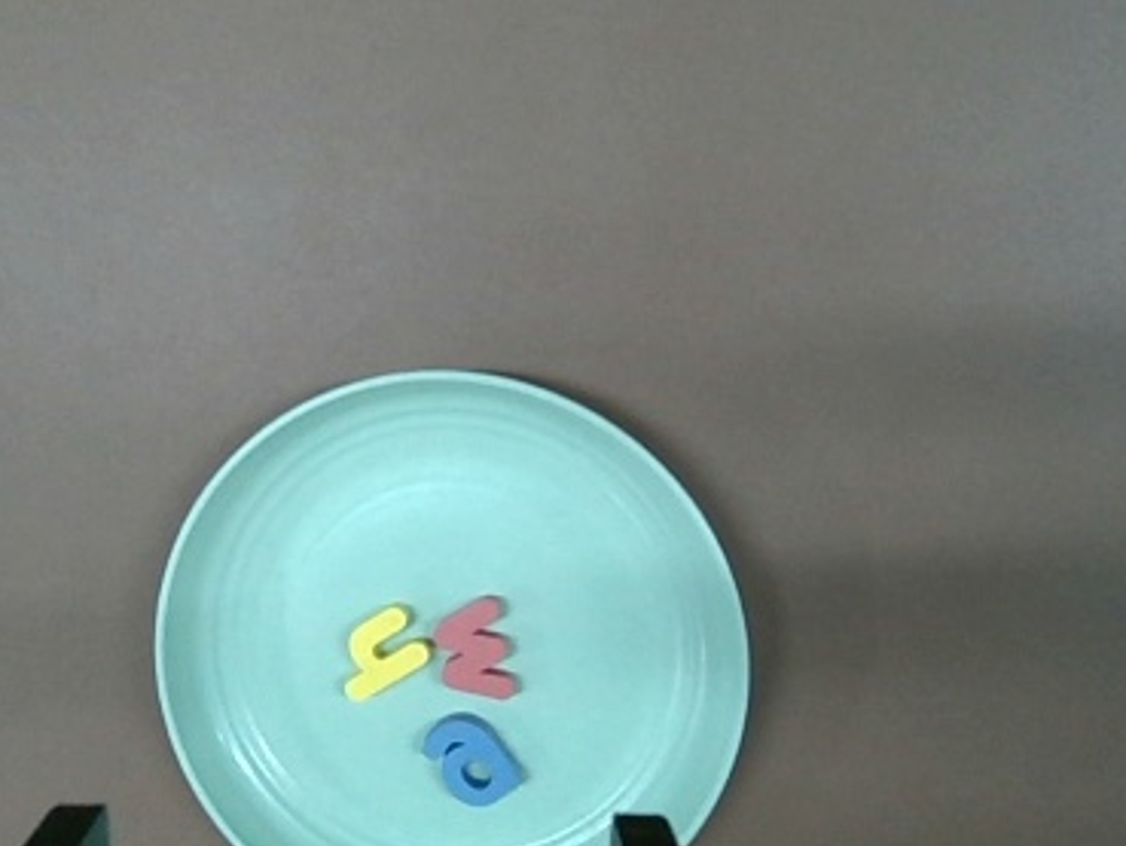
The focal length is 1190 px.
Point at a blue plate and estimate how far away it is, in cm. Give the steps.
Location: (434, 801)
Opposite edges: (233, 839), (665, 471)
Size in pixels = √((665 − 233)² + (839 − 471)²) = 567 px
True size ≈ 19.9 cm
Distance = focal length × true size / size in pixels = 1190 × 19.9 / 567 = 41.8 cm
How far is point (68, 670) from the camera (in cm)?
44.3
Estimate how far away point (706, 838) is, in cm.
41.5
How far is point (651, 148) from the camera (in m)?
0.389
